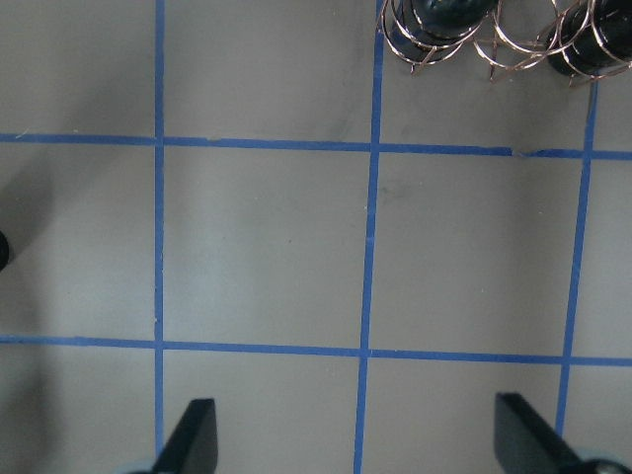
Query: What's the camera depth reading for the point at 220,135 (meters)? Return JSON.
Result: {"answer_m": 0.51}
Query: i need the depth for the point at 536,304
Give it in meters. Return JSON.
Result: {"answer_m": 0.53}
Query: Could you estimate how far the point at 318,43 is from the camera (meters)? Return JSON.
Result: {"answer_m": 0.50}
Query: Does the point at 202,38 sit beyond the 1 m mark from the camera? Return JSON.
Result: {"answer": false}
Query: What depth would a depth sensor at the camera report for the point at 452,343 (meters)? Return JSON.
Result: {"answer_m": 0.54}
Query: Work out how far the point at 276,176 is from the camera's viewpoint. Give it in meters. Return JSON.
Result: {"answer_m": 0.52}
